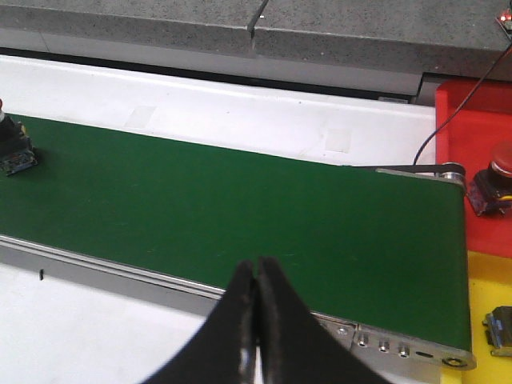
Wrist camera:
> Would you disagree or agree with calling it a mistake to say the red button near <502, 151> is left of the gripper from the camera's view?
agree
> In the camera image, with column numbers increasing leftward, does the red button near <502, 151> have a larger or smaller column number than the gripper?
smaller
